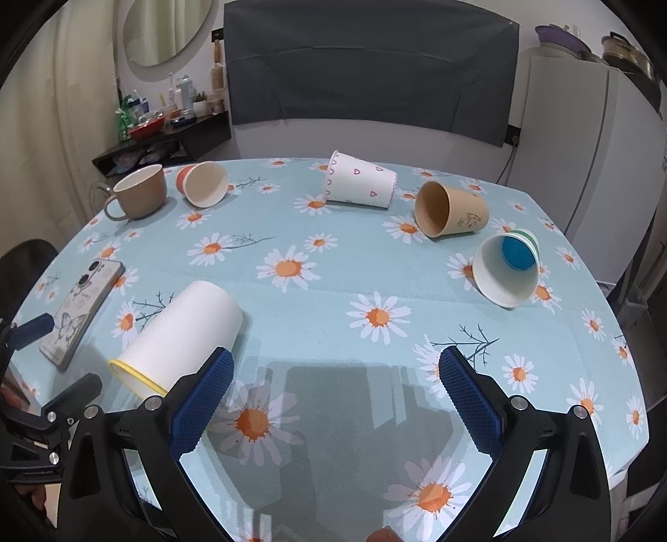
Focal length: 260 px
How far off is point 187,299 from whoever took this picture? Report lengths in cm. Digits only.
15.8
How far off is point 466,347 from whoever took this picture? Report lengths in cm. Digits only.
19.2
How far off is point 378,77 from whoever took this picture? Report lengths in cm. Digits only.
71.3
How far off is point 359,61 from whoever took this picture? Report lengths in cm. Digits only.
67.8
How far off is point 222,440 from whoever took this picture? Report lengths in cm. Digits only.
13.6
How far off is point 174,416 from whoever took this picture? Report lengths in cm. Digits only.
6.0
